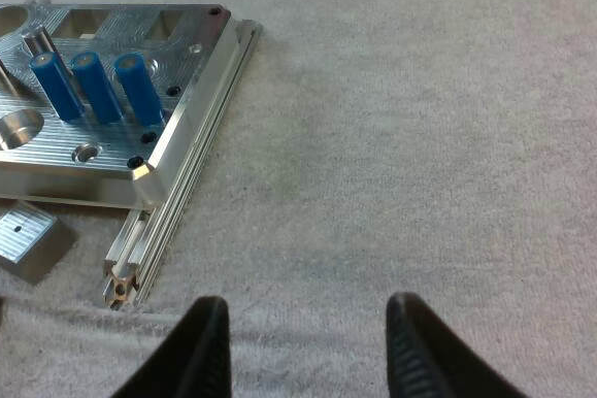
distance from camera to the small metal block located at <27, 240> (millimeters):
402
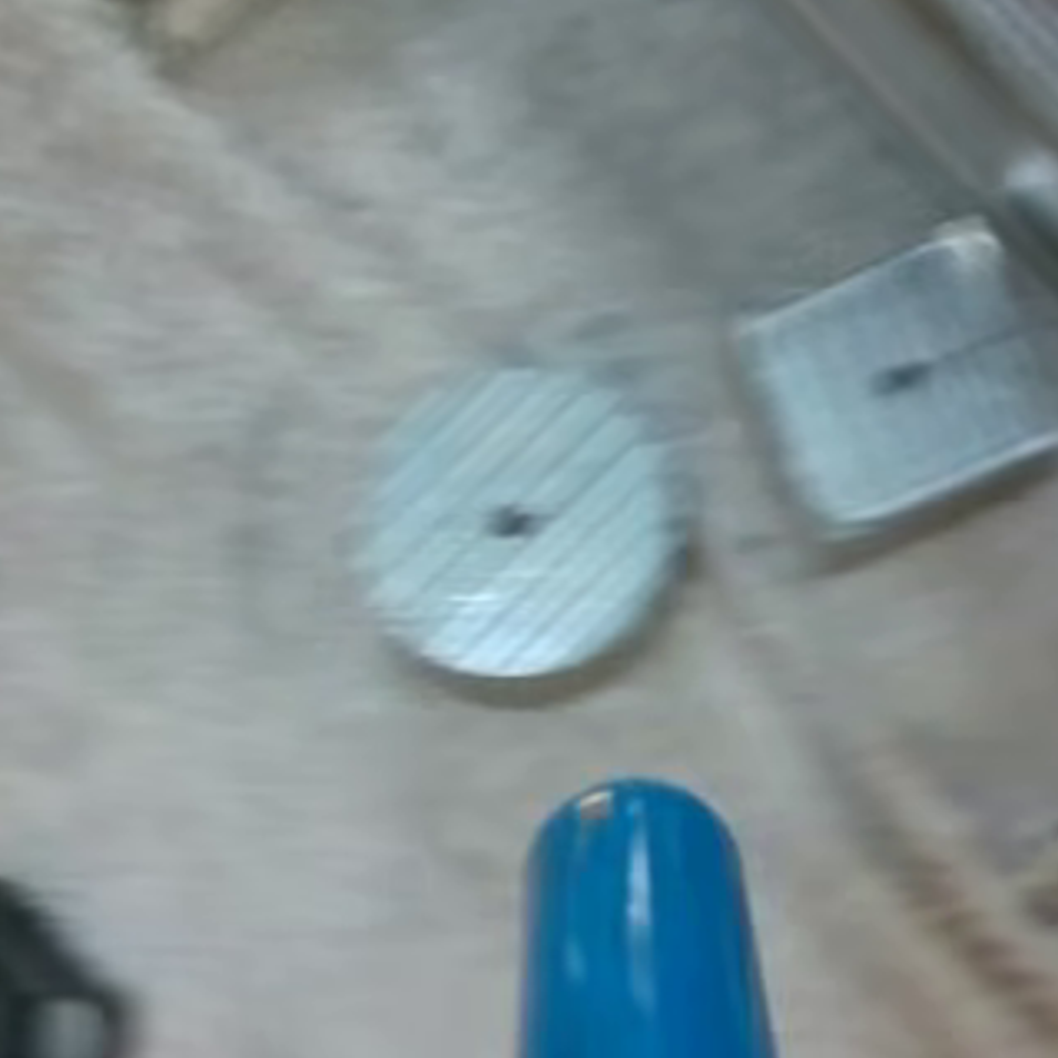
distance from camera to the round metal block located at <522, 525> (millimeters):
312
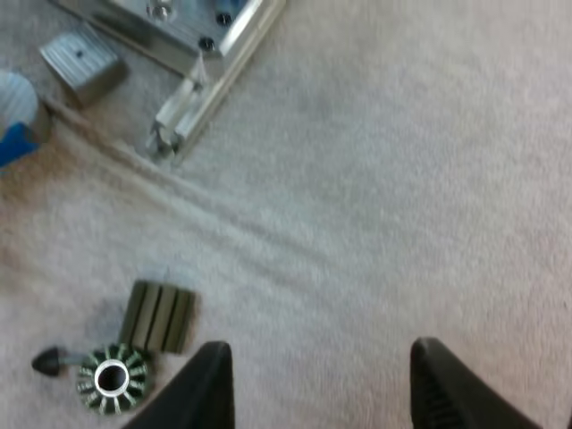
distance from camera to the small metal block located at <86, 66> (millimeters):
376
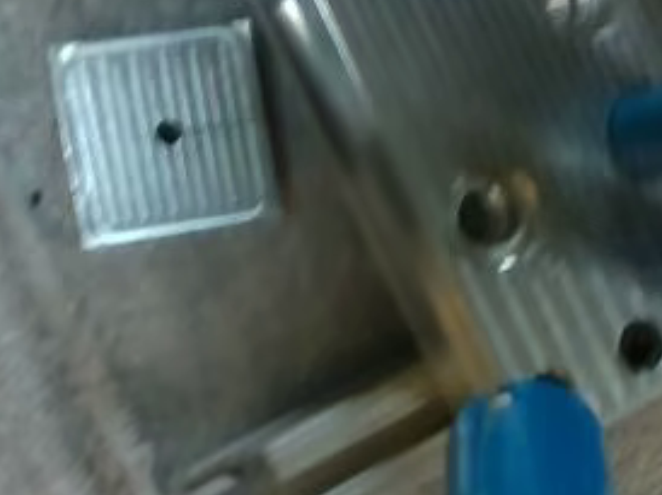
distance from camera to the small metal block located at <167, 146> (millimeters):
293
